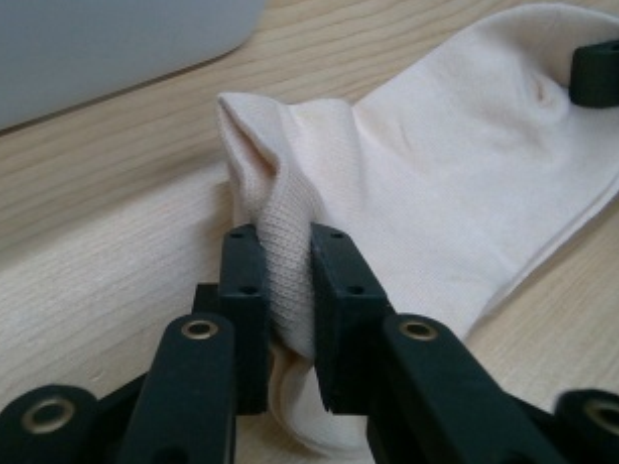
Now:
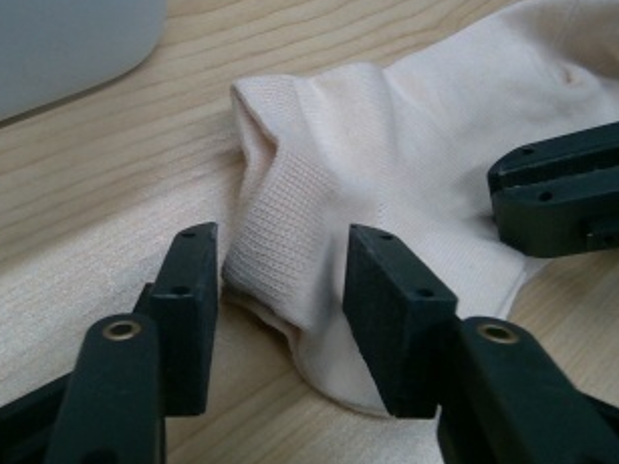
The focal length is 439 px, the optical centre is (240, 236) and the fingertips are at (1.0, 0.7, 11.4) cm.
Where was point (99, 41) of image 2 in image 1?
[224, 22]
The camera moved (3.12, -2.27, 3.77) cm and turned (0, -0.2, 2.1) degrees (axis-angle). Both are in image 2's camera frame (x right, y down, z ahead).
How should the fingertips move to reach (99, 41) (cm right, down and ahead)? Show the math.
Match in image 1: (224, 22)
Lens distortion: small
Corrected for the turn = (224, 22) rotated by (0, 0.2, -2.1) degrees = (218, 23)
Disparity in x = 218 - 99 = 119 px
Pixels from centre = 218 - 240 = -22 px
Depth = (focal length · move right - pixels from centre · move ahead) / disparity = (439 · 3.12 - (-22) · 3.77) / 119 = (1369.68 - (-82.94)) / 119 = 1452.62 / 119 = 12.2 cm
Right of the camera = (x - centre x) · depth / focal length = (99 - 240) · 12.2 / 439 = -3.9 cm
Down from the camera = (y - centre y) · depth / focal length = (41 - 236) · 12.2 / 439 = -5.4 cm
Offset = (right, down, depth) - fingertips = (-3.9, -5.4, 12.2) - (1.0, 0.7, 11.4) = (-4.9, -6.1, 0.8) cm
Would closing now pinch that exact spot? no
